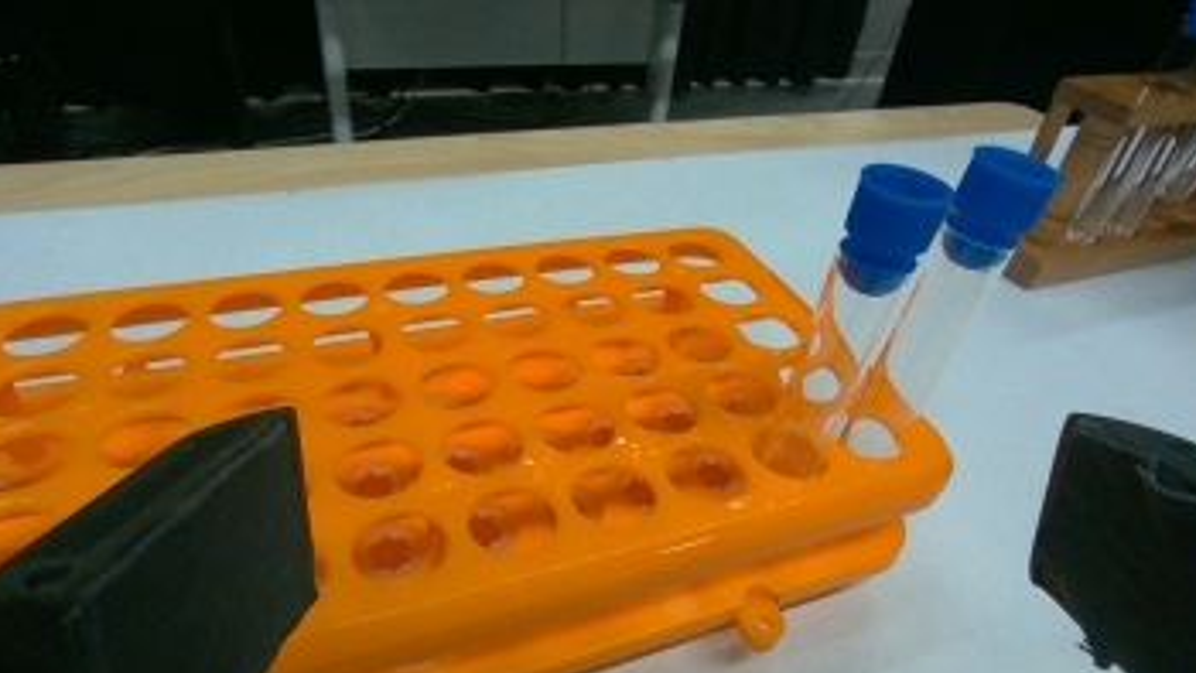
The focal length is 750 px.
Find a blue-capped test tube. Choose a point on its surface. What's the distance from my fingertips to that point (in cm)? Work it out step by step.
Where the fingertips would meet: at (664, 460), depth ≈ 11.4 cm
Blue-capped test tube: at (900, 196), depth ≈ 12.5 cm
Forward = object depth − fingertip depth = 12.5 − 11.4 = 1.1 cm
Right of the fingertips ≈ 4.1 cm
Down from the fingertips ≈ -4.4 cm
Distance = √(forward² + right² + down²) = √(1.1² + 4.1² + (-4.4)²) = 6.1 cm
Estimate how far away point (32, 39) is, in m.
1.520
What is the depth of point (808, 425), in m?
0.163
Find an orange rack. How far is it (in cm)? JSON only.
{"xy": [534, 384], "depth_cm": 18.8}
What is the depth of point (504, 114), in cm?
202.1
